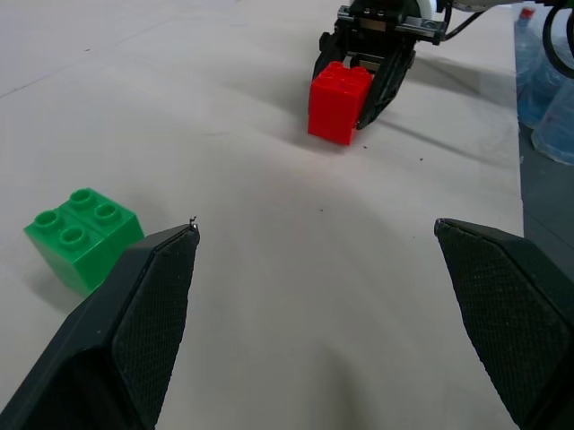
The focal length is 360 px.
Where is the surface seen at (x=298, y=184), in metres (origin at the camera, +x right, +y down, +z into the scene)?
(0.007, -0.020, 0.222)

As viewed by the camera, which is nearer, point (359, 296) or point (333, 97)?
point (359, 296)

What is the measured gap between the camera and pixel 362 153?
0.247m

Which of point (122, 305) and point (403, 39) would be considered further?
point (403, 39)

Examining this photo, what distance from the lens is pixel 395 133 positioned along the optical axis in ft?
0.868

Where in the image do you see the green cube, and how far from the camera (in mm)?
(83,235), 141 mm

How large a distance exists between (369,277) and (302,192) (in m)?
0.071

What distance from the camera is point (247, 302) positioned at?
0.160 meters

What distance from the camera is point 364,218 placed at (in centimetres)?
20.3

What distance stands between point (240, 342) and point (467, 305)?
9.2 cm

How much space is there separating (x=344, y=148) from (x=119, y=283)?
207 mm

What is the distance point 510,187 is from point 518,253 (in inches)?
7.32

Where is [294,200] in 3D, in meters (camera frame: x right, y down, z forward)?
(0.005, -0.010, 0.212)

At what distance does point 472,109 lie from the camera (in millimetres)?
296

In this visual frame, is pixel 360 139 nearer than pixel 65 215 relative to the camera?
No

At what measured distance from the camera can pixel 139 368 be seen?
0.063 meters

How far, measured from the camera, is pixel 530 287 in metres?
0.065

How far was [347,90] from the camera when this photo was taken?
220 millimetres
